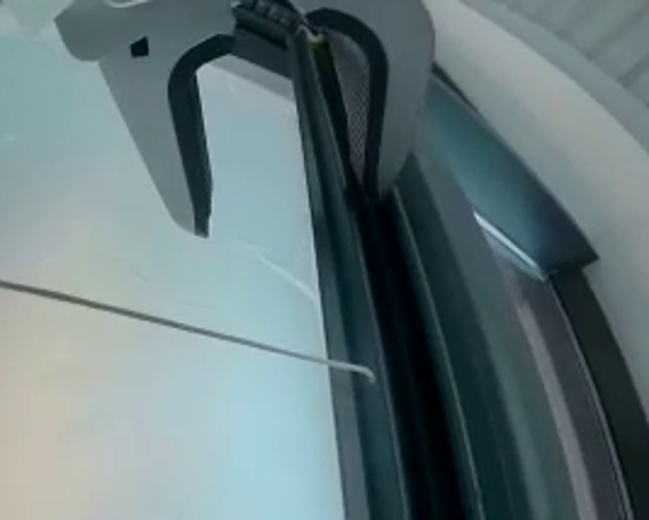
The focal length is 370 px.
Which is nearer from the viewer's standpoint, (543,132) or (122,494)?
(122,494)

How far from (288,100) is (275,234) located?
0.775 ft

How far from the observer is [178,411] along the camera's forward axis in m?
0.157

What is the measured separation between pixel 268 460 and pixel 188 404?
5.0 centimetres

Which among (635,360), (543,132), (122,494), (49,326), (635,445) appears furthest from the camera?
(543,132)

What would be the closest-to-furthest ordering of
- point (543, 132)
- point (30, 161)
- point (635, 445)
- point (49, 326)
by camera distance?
point (49, 326), point (30, 161), point (635, 445), point (543, 132)

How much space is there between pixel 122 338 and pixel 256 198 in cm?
15.9

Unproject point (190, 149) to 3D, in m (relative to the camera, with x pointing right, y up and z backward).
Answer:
(-0.051, 0.045, -0.147)

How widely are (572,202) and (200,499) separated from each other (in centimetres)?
105.2

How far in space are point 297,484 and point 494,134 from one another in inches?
22.83

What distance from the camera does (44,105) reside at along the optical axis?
0.767 feet

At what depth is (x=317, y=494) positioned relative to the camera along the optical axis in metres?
0.164

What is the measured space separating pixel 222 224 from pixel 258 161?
3.86 inches

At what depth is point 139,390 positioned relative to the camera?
154mm

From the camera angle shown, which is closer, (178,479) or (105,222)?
(178,479)

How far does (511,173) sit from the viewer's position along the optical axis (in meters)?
0.615

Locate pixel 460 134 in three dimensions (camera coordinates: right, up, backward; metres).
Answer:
(0.196, 0.191, -0.552)

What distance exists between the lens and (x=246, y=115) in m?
0.374

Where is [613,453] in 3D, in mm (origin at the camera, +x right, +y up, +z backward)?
(559, -313, -523)

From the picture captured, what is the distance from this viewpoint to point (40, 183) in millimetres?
190

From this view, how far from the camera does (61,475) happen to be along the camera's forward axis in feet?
0.363

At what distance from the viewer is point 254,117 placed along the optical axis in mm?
379

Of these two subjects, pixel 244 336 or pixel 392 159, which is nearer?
pixel 392 159
